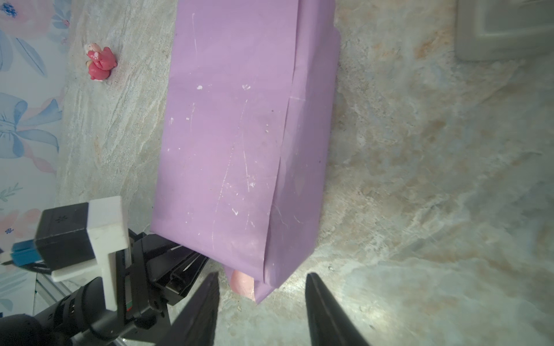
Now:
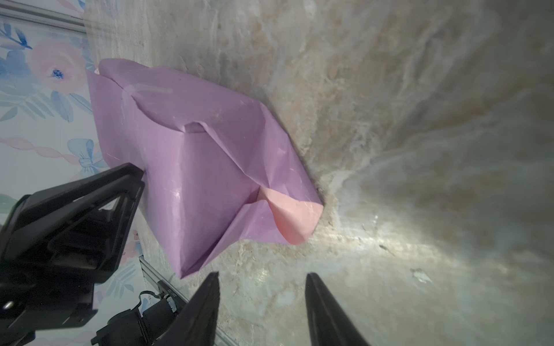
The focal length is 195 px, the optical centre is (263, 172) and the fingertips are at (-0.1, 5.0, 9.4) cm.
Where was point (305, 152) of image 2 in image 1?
[326, 235]
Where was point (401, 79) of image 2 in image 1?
[412, 219]
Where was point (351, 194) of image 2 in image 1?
[357, 280]
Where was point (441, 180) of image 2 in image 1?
[422, 292]
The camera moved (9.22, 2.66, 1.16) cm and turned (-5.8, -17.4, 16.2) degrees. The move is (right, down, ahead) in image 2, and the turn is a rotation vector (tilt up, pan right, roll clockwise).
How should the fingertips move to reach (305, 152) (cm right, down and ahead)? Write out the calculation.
Match in image 1: (326, 235)
Lens distortion: small
Corrected for the turn = (326, 235) rotated by (5.8, 17.4, -16.2) degrees = (413, 191)
Shift in x = 413 - 305 = 108 px
Pixels from centre = 413 - 263 = 150 px
Depth = (focal length × move right - pixels from centre × move ahead) / shift = (195 × 9.22 - 150 × 1.16) / 108 = (1797.9 - 174) / 108 = 1623.9 / 108 = 15.0 cm
Right of the camera = (x - centre x) × depth / focal length = (305 - 263) × 15.0 / 195 = 3.2 cm
Down from the camera = (y - centre y) × depth / focal length = (152 - 172) × 15.0 / 195 = -1.5 cm
Offset = (right, down, depth) - fingertips = (3.2, -1.5, 15.0) - (-0.1, 5.0, 9.4) = (3.3, -6.5, 5.6) cm
Would the fingertips close on that exact spot? no
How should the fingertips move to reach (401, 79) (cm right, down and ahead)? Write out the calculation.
Match in image 1: (412, 219)
Lens distortion: small
Corrected for the turn = (412, 219) rotated by (5.8, 17.4, -16.2) degrees = (544, 143)
Shift in x = 544 - 401 = 143 px
Pixels from centre = 544 - 263 = 281 px
Depth = (focal length × move right - pixels from centre × move ahead) / shift = (195 × 9.22 - 281 × 1.16) / 143 = (1797.9 - 325.96) / 143 = 1471.94 / 143 = 10.3 cm
Right of the camera ≈ 7.4 cm
Down from the camera ≈ -4.7 cm
Offset = (right, down, depth) - fingertips = (7.4, -4.7, 10.3) - (-0.1, 5.0, 9.4) = (7.5, -9.7, 0.9) cm
Would the fingertips close on that exact spot? no
